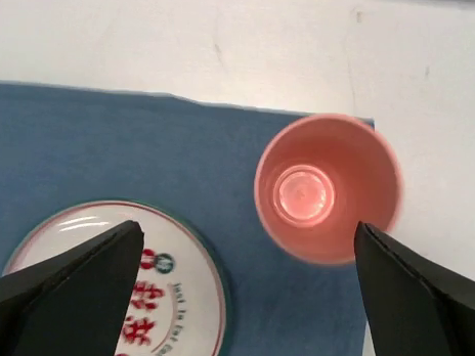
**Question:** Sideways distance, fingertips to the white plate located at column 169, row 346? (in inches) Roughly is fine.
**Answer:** left 3 inches

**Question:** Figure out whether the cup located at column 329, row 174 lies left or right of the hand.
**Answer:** right

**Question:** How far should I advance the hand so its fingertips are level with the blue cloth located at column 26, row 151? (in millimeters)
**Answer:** 170 millimeters

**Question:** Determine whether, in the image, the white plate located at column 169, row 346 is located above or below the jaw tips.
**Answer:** below

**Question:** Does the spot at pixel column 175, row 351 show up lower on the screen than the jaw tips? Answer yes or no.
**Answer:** yes

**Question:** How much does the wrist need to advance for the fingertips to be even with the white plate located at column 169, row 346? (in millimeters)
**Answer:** 32 millimeters

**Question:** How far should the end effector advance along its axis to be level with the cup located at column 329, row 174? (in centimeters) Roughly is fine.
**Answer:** 15 centimeters

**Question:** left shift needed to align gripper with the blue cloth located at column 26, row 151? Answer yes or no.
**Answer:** yes

